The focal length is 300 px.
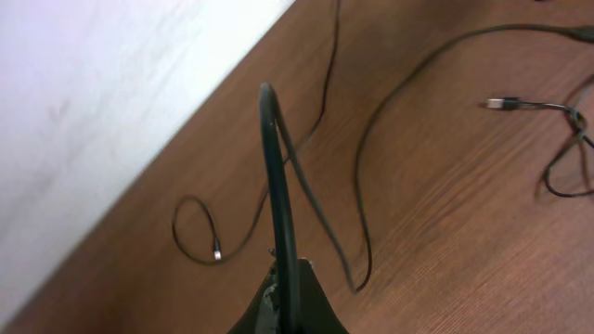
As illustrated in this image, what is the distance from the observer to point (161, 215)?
0.517m

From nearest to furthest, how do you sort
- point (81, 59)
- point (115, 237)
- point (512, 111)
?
point (512, 111) < point (81, 59) < point (115, 237)

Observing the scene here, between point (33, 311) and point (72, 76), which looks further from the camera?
point (33, 311)

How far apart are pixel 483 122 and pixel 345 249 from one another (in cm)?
22.5

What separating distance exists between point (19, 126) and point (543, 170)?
0.636m

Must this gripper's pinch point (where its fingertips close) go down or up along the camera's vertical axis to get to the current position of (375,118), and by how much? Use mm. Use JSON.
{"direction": "up", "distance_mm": 101}

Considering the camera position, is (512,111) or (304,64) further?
(304,64)

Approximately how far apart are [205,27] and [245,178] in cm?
23.9

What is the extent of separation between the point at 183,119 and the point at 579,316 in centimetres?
58.7

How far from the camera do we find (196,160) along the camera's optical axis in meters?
0.518

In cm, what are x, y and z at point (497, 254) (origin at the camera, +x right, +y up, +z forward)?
(21.2, -9.3, 31.8)

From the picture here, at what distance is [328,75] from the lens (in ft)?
1.501

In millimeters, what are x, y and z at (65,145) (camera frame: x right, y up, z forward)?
(-345, 33, 443)

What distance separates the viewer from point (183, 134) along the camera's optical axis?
21.51 inches

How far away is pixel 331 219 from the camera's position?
0.398m

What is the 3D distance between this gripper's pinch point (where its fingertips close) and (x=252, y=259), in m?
0.351

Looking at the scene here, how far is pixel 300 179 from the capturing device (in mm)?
431

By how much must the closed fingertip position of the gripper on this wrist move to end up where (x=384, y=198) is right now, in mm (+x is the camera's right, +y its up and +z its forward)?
(111, -5, 284)

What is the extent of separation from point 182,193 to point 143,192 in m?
0.093

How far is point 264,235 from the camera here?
1.414 ft

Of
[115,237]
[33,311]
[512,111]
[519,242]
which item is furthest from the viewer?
[33,311]

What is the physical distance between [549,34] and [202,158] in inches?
19.97

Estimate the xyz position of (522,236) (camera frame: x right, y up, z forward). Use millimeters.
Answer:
(236, -72, 313)

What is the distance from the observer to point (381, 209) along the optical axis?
0.377 m

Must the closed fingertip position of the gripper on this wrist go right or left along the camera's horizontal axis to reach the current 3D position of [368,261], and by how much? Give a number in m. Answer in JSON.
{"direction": "right", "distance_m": 0.088}

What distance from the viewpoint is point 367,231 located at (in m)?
0.377
